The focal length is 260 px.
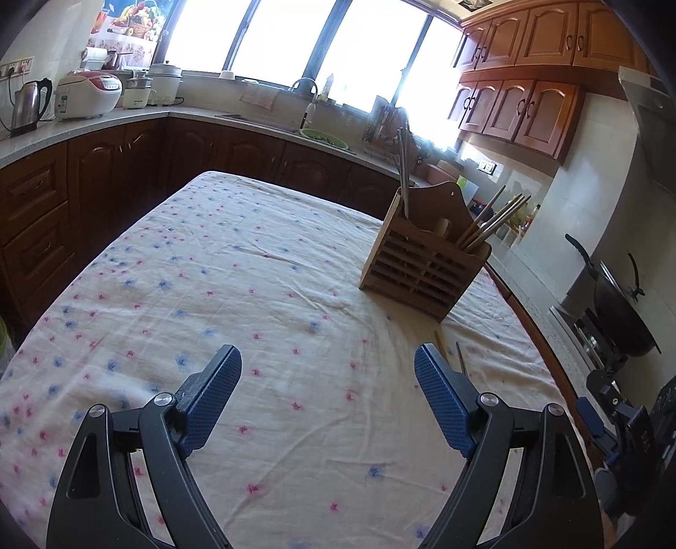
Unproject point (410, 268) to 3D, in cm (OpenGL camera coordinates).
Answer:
(11.3, 1.2, -33.7)

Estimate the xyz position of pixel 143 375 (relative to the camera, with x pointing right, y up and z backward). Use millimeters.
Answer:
(-141, -76, -156)

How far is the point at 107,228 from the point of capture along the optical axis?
2.928ft

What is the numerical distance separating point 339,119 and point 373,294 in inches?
64.48

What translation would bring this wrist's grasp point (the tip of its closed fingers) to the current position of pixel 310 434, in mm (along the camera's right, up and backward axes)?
(-11, -86, -44)

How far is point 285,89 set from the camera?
151.4cm

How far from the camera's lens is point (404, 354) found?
0.931 ft

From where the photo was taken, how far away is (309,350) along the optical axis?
0.245 meters

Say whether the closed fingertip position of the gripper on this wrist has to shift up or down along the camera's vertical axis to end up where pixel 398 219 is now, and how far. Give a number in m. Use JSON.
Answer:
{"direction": "up", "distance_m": 0.105}

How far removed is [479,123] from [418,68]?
80.0cm

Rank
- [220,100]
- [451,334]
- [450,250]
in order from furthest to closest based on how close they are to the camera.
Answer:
[220,100] > [451,334] > [450,250]

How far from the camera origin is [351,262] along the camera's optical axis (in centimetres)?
41.7

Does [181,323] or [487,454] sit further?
[181,323]

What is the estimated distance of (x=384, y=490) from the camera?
0.148m

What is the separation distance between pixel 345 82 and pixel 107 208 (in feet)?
5.584

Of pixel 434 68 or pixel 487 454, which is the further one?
pixel 434 68

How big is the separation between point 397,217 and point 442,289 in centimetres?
12.4

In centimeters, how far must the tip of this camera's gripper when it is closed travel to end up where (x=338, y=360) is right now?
12.6

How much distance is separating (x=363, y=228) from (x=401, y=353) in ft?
1.086

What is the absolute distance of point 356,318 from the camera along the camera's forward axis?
0.308 meters

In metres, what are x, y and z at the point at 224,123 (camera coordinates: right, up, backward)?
(-0.514, 0.787, -1.101)

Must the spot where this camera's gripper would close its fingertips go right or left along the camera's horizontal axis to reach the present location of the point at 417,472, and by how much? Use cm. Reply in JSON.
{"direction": "right", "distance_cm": 7.9}

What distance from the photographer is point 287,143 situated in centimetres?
118.7

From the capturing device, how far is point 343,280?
36.8 centimetres

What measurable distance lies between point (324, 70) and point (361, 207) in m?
1.185

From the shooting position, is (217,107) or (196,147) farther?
(217,107)

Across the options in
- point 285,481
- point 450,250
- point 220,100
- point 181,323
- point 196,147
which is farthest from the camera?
point 220,100
